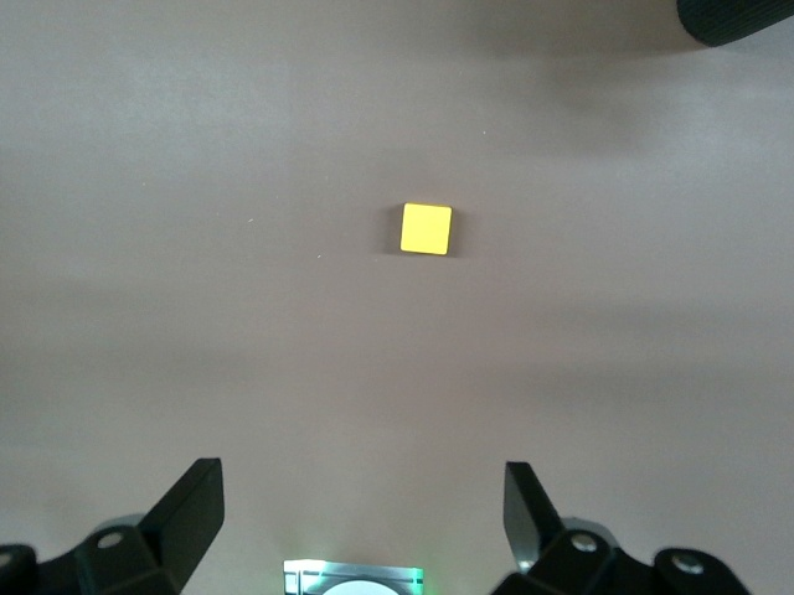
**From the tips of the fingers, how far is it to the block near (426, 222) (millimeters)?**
378 mm.

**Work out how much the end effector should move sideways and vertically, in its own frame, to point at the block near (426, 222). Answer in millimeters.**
Right: 42 mm, up: 101 mm.

